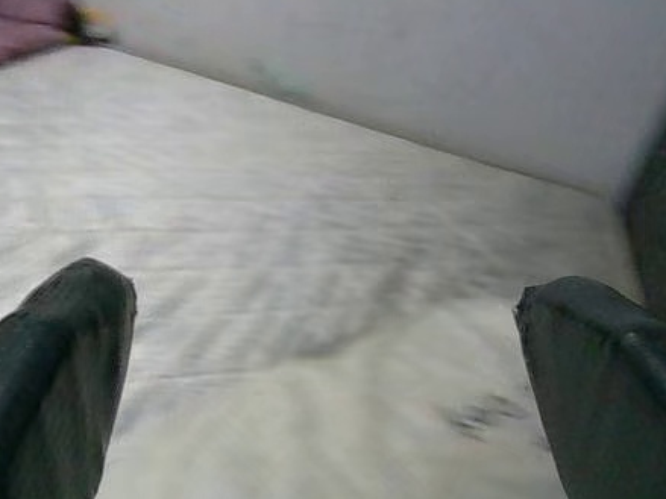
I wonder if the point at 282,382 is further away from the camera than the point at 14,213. no
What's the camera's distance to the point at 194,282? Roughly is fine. 747 millimeters
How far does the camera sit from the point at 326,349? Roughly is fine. 698 millimeters
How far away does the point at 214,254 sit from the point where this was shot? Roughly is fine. 812 millimeters
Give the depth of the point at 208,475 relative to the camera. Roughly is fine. 351 millimeters
